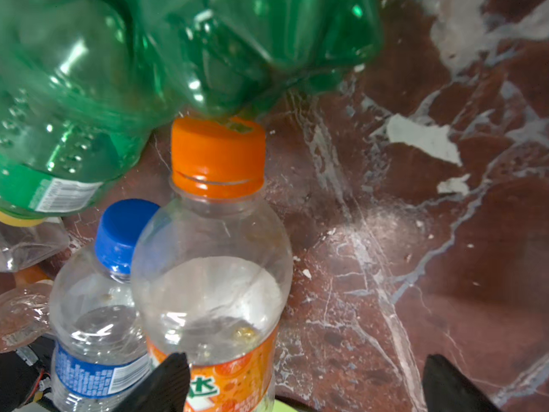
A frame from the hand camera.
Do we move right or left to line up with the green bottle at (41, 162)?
left
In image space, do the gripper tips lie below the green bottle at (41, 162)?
yes
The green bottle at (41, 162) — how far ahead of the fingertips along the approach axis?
3.8 centimeters
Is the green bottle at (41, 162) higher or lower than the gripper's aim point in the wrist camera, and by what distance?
up by 5.4 centimeters
